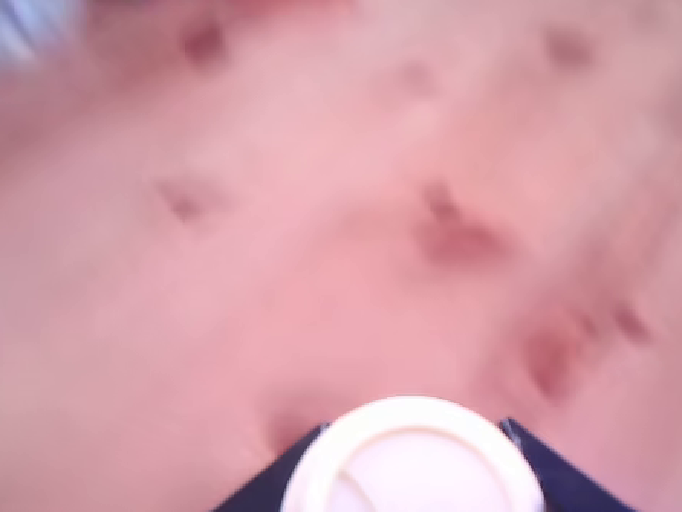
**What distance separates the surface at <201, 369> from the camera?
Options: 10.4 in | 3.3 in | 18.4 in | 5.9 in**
10.4 in

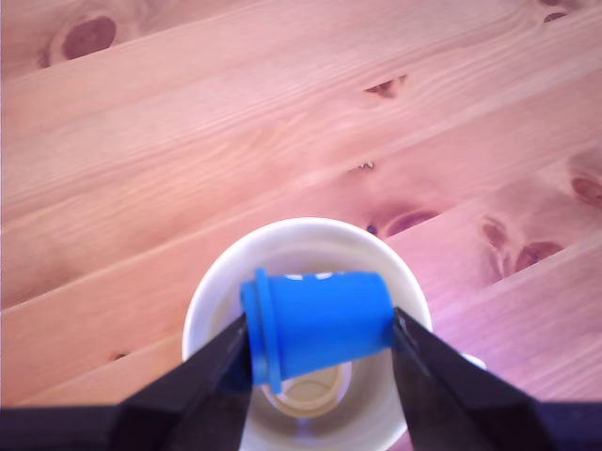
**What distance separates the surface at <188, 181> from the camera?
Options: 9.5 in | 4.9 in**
9.5 in

